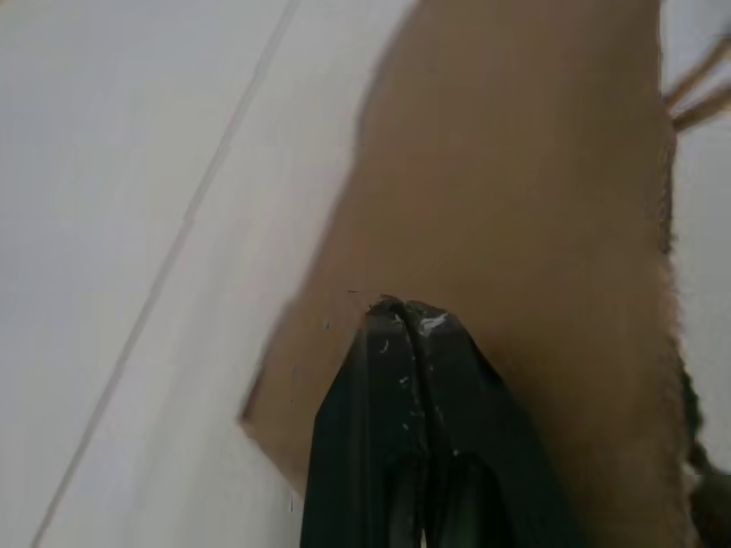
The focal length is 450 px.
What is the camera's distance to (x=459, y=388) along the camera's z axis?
0.215 ft

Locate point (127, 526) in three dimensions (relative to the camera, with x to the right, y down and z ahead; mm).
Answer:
(-94, 100, 177)

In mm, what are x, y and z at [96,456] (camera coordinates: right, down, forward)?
(-115, 77, 191)

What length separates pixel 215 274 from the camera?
0.220 meters

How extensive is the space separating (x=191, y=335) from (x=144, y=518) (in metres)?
0.077

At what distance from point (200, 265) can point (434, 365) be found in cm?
18.2

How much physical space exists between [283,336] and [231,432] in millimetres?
45

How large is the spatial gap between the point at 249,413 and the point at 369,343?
0.425 feet

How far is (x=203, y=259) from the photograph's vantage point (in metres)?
0.225

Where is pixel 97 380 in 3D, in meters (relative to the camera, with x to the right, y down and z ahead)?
(-0.123, 0.048, 0.206)

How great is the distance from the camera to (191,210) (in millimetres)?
240

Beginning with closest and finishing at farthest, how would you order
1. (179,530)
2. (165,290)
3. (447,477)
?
(447,477), (179,530), (165,290)

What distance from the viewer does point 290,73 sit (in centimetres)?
27.2

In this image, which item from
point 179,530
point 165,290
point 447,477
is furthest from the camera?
point 165,290

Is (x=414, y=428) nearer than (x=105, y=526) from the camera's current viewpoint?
Yes

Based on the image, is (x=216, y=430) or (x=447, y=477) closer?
(x=447, y=477)

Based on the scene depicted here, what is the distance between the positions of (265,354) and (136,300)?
0.077 m

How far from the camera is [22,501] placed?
18.9 cm

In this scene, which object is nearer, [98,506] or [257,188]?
[98,506]

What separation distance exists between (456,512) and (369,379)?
0.070 feet

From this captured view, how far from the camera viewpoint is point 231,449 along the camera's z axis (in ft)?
0.598

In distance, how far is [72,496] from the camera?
18.6 centimetres

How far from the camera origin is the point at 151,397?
0.651ft
